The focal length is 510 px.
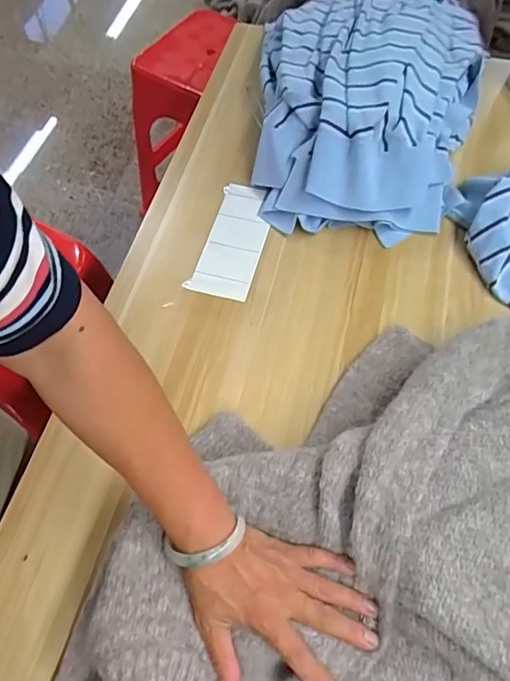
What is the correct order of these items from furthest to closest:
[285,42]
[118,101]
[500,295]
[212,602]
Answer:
[118,101], [285,42], [500,295], [212,602]

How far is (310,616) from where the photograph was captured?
420 millimetres

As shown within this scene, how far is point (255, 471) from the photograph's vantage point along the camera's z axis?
47.2 cm

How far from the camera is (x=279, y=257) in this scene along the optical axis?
683 millimetres

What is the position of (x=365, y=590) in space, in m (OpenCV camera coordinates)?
(0.095, 0.215, 0.436)

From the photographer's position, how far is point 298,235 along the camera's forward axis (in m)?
0.688

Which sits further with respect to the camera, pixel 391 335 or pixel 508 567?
pixel 391 335

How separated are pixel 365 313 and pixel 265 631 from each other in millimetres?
380

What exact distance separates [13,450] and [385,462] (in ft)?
1.302

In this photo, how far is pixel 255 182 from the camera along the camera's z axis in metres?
0.722

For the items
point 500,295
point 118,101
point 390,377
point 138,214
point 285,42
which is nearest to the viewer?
point 390,377

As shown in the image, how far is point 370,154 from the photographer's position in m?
0.661

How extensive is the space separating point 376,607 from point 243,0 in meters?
2.015

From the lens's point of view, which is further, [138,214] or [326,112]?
[138,214]

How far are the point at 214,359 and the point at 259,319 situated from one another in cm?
8.2

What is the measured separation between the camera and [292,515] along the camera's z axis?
445 millimetres

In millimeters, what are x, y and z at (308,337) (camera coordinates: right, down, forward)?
(67, -4, 639)

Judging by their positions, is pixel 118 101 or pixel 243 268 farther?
pixel 118 101

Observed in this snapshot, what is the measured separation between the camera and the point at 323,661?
0.409m

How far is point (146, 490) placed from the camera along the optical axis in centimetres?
40.0

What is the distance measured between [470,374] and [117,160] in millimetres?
1558

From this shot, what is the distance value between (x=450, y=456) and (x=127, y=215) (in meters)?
1.402

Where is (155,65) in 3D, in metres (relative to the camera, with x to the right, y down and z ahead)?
(-0.235, -0.647, 1.220)
